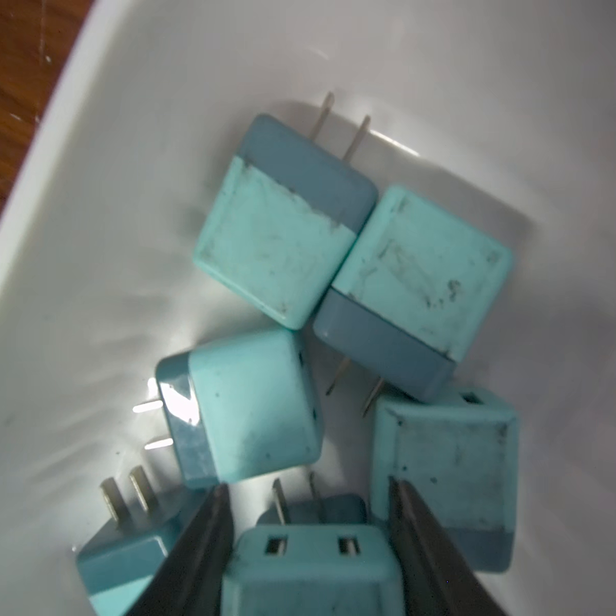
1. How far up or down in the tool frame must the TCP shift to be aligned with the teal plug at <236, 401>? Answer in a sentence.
It's 2.1 cm up.
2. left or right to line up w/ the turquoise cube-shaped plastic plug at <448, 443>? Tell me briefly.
Right, no doubt.
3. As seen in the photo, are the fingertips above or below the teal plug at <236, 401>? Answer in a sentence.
In the photo, the fingertips are below the teal plug at <236, 401>.
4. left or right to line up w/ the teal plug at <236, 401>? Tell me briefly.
Left, no doubt.
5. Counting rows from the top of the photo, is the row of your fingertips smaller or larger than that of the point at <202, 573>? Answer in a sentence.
The row number is smaller for the fingertips.
